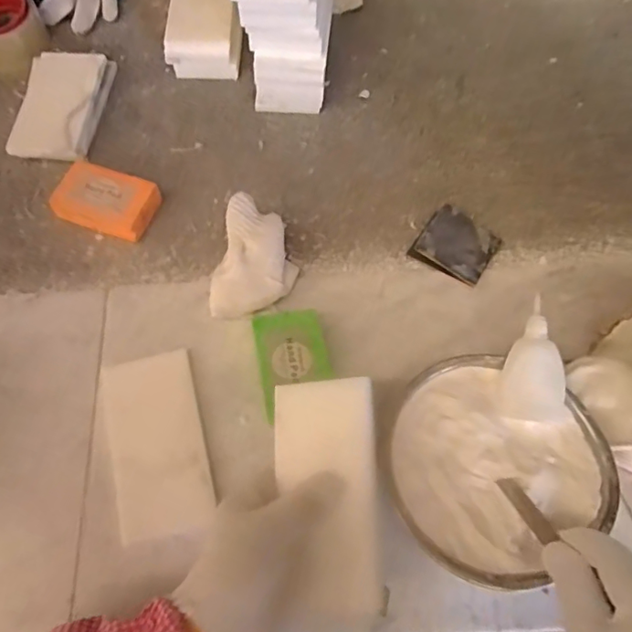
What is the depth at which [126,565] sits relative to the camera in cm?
40.7

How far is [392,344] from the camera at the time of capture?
1.608 ft

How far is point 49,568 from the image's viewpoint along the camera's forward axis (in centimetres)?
40.8

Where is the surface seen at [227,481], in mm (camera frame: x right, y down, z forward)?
(-72, 135, 441)

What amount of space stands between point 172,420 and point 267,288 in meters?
0.142

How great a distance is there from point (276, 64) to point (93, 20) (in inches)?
11.84

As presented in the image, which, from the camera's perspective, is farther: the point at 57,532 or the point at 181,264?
the point at 181,264

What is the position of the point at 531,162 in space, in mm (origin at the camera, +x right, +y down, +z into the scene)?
(240, -172, 616)

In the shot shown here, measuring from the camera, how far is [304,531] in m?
0.356

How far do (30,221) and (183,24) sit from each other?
0.292 m

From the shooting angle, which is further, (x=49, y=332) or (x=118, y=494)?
(x=49, y=332)

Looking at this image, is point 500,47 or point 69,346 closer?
point 69,346

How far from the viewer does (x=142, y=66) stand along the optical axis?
0.669 metres

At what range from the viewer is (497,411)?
0.426 metres

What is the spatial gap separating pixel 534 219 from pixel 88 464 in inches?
19.37

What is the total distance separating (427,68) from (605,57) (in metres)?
0.222

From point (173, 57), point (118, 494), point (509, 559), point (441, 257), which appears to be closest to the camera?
point (509, 559)

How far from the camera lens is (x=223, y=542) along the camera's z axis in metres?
0.332

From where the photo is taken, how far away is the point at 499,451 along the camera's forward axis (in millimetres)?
415

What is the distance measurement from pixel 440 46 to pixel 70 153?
18.64 inches

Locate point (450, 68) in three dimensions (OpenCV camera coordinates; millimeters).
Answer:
(166, -308, 679)

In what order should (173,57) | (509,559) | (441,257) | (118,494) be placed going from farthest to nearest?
(173,57) > (441,257) > (118,494) > (509,559)

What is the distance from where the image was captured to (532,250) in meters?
0.557
